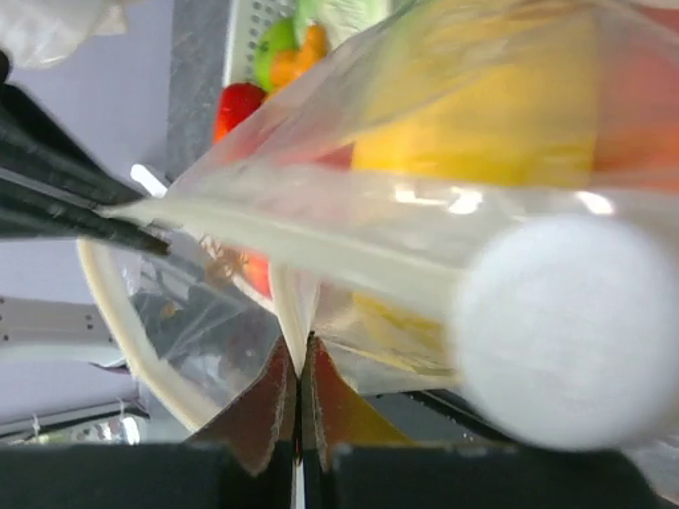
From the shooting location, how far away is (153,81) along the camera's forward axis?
2.741 ft

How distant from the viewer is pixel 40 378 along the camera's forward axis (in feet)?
2.742

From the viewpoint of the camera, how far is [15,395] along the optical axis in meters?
0.817

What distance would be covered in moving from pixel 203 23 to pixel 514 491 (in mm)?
777

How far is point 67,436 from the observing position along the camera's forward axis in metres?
0.881

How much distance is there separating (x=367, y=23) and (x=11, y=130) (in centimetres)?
29.3

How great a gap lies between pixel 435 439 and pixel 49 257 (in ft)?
2.228

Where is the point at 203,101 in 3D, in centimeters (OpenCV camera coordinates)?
(-18.7, -21.0, 71.0)

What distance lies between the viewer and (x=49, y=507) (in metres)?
0.029

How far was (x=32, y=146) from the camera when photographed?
11.7cm

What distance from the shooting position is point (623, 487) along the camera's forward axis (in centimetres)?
3.2

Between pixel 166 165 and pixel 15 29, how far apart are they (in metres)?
0.475

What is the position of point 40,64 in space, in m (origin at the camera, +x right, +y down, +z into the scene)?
(-0.217, -0.138, 0.367)

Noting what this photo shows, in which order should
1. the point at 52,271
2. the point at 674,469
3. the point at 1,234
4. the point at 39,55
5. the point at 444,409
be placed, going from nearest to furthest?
the point at 1,234 < the point at 674,469 < the point at 39,55 < the point at 444,409 < the point at 52,271

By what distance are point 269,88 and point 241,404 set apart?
0.404m

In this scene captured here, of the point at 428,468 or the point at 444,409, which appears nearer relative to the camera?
the point at 428,468

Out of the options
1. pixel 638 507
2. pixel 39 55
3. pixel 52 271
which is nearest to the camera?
pixel 638 507

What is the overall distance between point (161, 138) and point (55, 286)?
0.299m

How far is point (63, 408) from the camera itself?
2.860ft

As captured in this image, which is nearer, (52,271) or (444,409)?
(444,409)

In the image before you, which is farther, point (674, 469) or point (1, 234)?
point (674, 469)

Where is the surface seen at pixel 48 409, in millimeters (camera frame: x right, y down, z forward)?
(-504, 269, 857)

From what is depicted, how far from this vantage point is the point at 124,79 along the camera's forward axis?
2.644 ft
